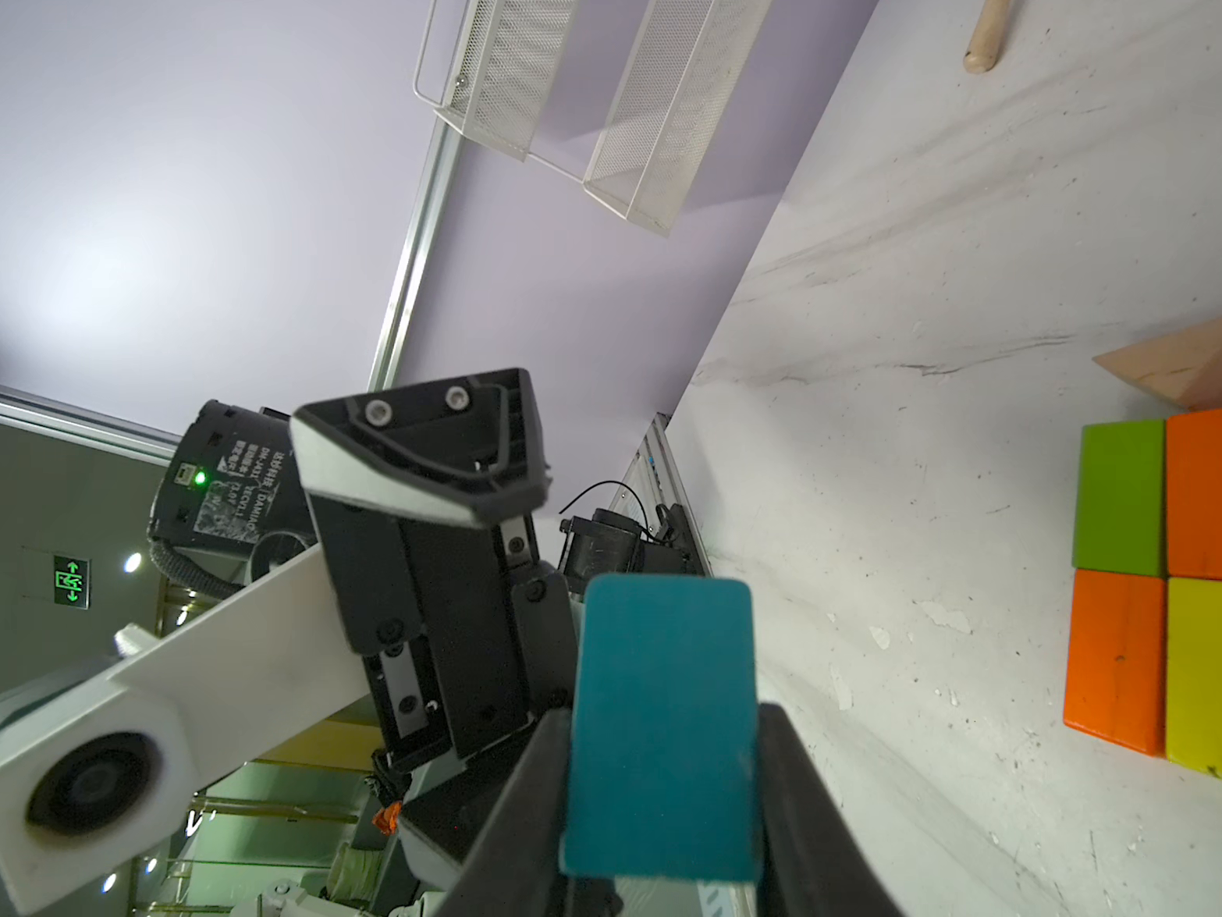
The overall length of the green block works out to 59 mm.
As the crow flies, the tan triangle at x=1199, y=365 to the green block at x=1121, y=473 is 47 mm.
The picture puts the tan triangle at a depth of 207 mm.
